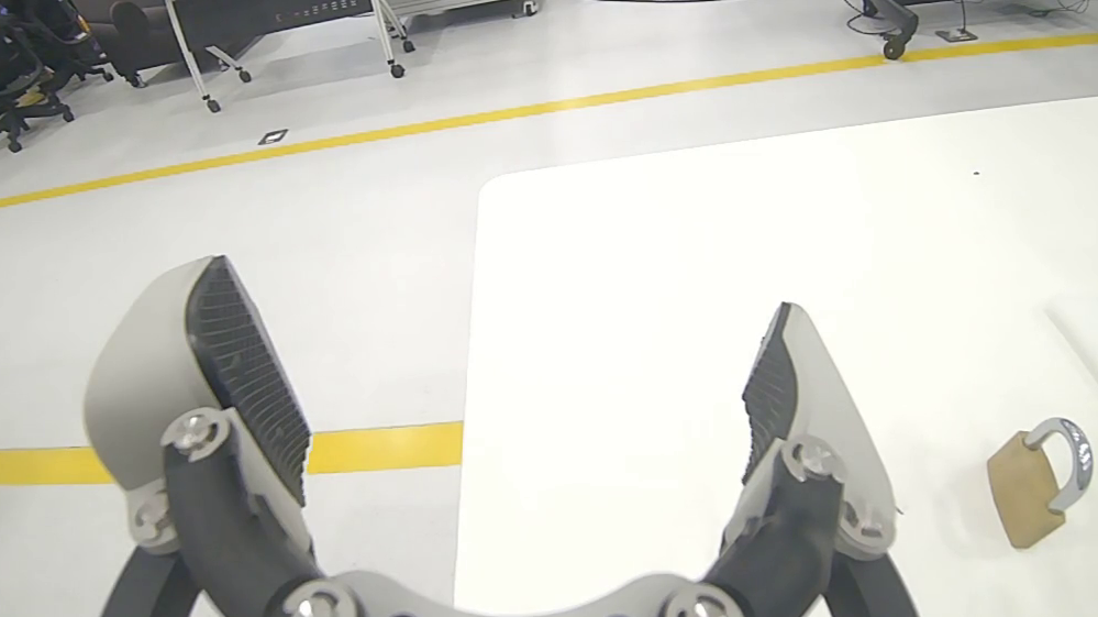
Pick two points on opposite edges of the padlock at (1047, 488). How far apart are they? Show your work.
Real span ≈ 4.2 cm
Edge pixels: (1022, 431), (1063, 524)
Span in pixels = √((1063 - 1022)² + (524 - 431)²) = 102 px
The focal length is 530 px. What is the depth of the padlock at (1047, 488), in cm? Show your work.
Distance from the camera = focal length · real span / span in pixels = 530 · 4.2 / 102 = 21.8 cm
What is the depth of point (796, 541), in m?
0.071
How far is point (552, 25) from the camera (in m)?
2.961
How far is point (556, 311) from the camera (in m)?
0.378
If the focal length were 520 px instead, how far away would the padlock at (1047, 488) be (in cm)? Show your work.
Distance from the camera = focal length · real span / span in pixels = 520 · 4.2 / 102 = 21.4 cm
